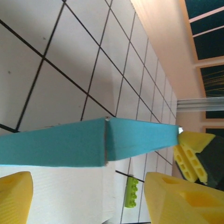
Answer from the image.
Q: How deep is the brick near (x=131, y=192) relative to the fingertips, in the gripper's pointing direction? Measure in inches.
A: 8.6 in
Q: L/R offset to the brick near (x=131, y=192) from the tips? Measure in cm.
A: 10.1 cm to the right
